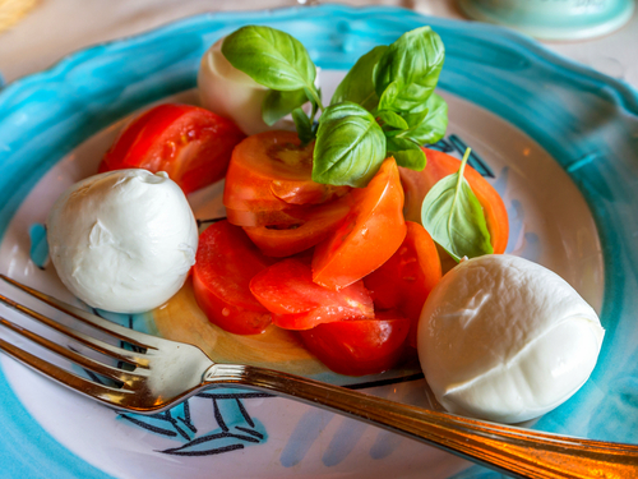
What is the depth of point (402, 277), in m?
0.168
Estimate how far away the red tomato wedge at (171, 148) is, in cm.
20.8
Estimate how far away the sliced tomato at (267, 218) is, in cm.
17.9
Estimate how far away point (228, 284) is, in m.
0.178
